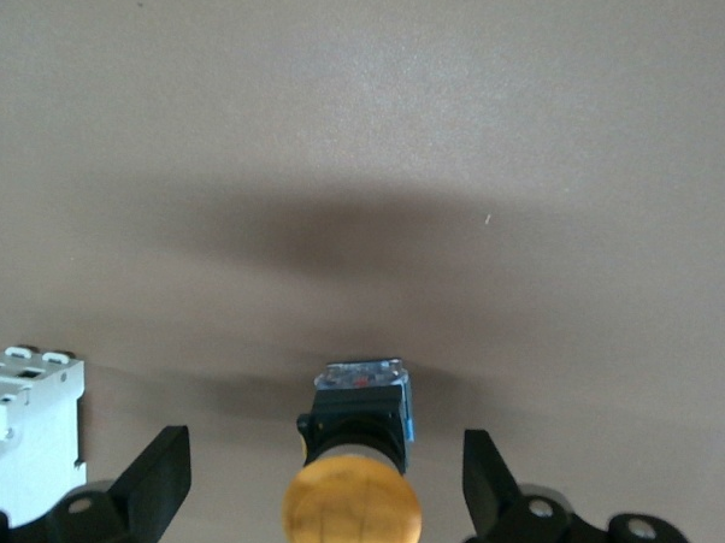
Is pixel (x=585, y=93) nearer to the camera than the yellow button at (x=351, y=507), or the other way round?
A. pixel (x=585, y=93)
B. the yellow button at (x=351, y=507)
B.

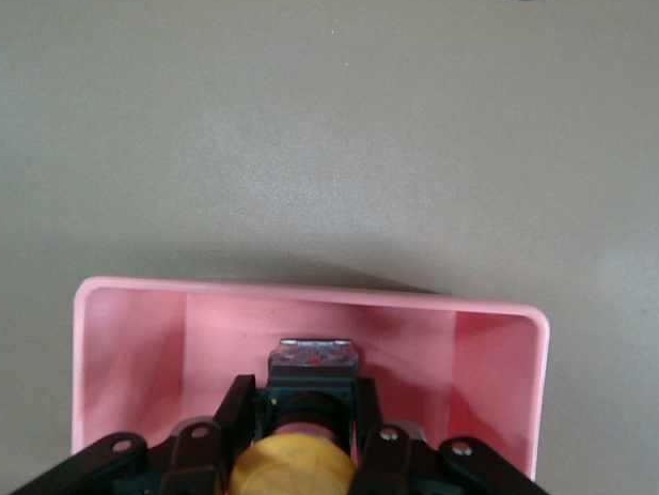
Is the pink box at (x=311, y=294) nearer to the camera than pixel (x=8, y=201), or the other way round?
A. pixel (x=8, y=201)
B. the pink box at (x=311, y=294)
B.

